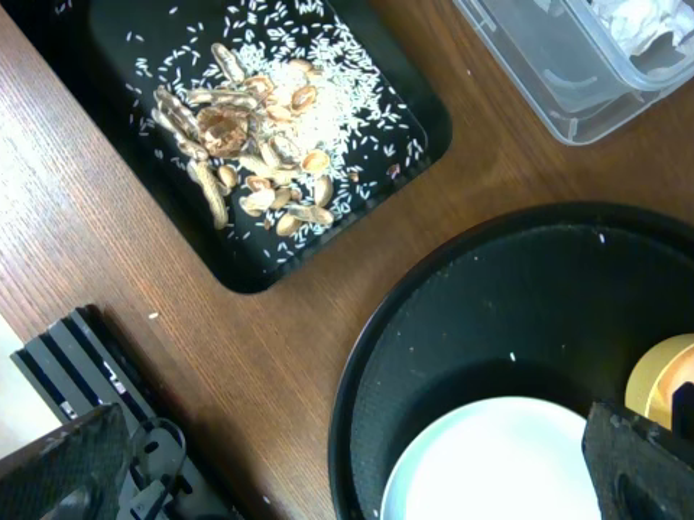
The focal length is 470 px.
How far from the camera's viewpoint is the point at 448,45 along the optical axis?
343mm

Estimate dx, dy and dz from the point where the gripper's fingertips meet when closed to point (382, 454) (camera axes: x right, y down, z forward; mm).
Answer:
(25, 115, 262)

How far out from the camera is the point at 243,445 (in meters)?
0.362

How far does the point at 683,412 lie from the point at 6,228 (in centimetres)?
46.8

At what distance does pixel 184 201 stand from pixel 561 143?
0.930 ft

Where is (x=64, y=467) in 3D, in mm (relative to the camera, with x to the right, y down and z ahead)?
(-45, 33, 76)

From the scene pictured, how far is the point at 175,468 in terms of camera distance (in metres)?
0.331

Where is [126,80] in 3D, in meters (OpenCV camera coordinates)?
(-0.161, -0.131, 0.346)

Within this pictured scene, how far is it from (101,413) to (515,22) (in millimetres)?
360

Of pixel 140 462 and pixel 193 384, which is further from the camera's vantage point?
pixel 193 384

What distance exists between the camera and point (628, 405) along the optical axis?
0.337 metres

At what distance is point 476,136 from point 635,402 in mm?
223

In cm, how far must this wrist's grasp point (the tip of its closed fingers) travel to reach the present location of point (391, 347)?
26.2

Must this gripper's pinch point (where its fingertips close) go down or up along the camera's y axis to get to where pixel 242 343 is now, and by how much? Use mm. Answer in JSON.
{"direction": "down", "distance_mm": 29}

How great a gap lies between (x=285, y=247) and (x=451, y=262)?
12.4 centimetres

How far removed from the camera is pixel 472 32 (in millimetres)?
342

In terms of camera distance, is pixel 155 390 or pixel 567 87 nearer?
pixel 567 87

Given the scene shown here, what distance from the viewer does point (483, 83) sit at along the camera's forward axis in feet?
1.128

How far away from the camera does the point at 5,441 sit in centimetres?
122.9

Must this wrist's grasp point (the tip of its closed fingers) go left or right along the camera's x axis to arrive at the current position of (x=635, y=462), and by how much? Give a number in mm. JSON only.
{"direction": "right", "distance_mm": 47}

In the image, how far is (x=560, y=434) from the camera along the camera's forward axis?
34.8cm

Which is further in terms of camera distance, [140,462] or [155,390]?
[155,390]

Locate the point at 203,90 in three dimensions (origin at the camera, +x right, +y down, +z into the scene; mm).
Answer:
(-104, -123, 342)

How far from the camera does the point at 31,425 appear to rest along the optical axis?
1.223 metres

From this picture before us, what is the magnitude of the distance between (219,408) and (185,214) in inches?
5.85
